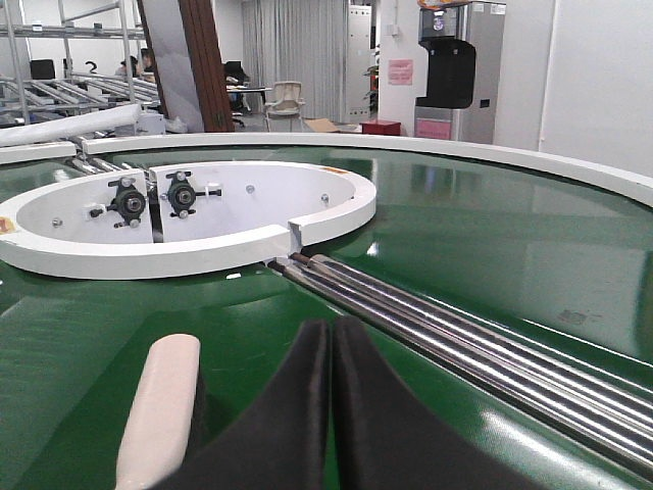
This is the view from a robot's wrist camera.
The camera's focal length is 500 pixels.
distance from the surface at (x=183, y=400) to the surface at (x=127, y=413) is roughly 10.6 cm
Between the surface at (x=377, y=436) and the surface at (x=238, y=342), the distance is 43.7 cm.
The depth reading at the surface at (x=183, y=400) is 31.7 cm.
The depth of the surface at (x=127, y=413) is 39.3 cm.
